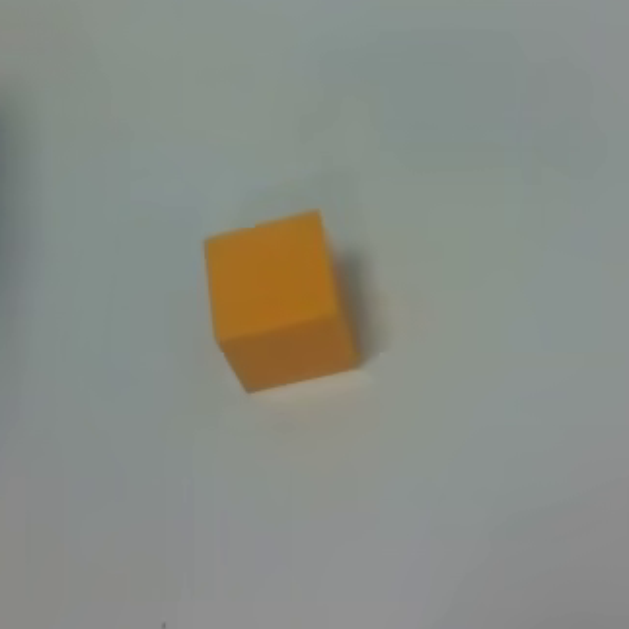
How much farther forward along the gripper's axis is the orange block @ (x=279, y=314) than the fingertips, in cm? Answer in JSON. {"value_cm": 18.6}
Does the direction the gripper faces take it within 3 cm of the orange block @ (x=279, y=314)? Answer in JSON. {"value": false}
